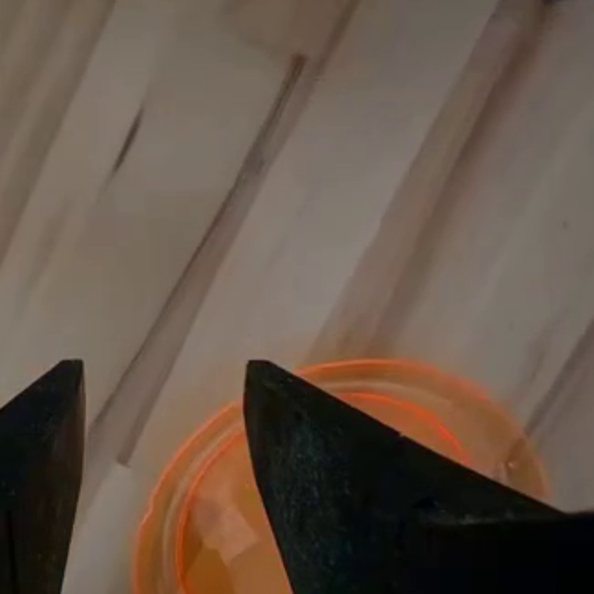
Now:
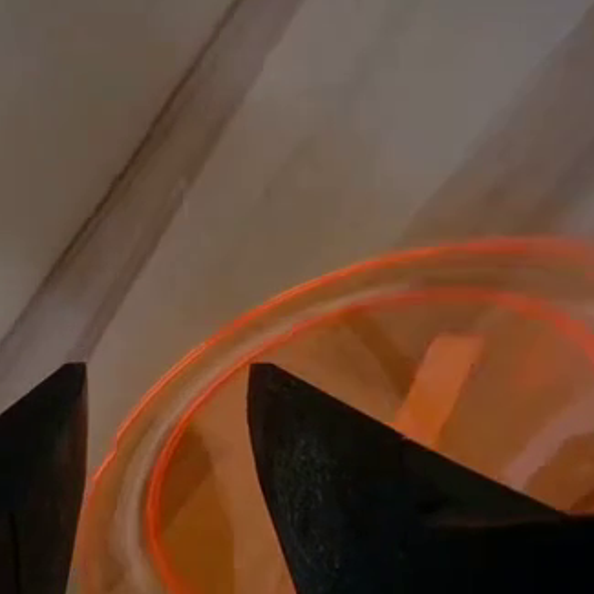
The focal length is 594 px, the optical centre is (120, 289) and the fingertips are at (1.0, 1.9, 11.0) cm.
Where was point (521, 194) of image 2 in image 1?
[370, 321]
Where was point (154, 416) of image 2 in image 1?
[176, 482]
